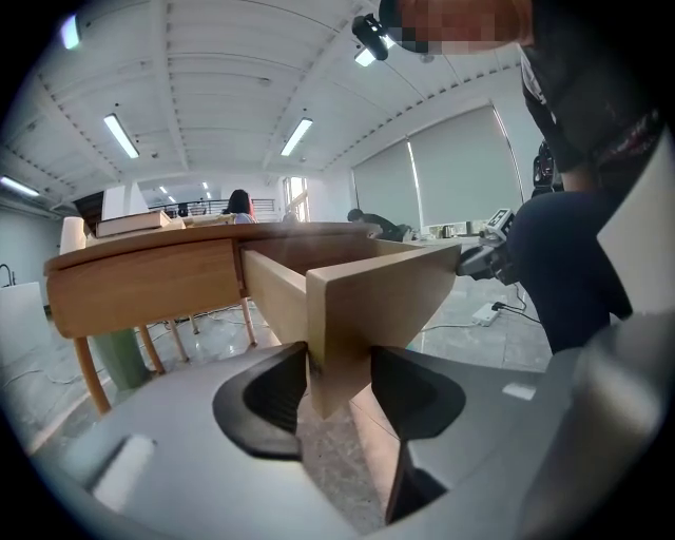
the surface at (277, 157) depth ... 3.53 m
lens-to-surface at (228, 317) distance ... 0.96 m
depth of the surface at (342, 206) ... 4.39 m
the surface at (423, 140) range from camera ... 2.41 m
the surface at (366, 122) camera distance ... 2.60 m
